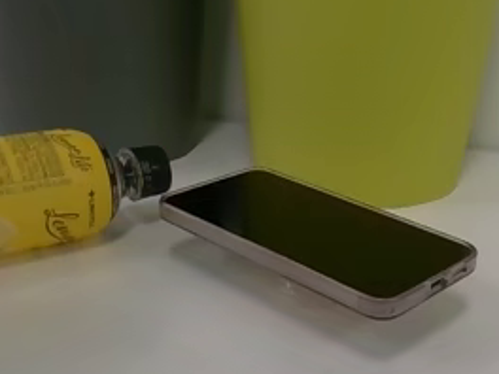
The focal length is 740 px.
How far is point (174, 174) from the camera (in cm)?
54.7
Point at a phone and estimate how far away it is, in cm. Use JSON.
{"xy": [320, 237], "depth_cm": 37.0}
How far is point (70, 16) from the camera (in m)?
0.48
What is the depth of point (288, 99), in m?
0.48
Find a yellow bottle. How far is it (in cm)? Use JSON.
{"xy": [16, 199], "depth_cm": 38.2}
